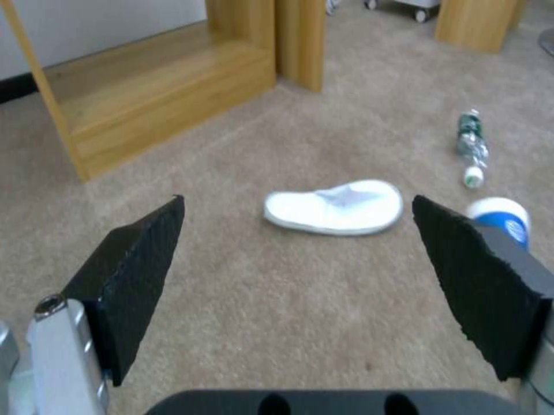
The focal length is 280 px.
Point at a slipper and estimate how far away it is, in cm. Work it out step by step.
Pixel: (366, 206)
Endpoints: (269, 220), (402, 202)
Size in the image = sqrt((402 - 269)**2 + (220 - 202)**2) = 134 px
Real size ~ 25.5 cm
Distance = focal length * real size / size in the image = 280 * 25.5 / 134 = 53.3 cm
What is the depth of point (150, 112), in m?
0.678
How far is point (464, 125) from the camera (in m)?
0.627
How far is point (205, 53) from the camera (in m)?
0.840
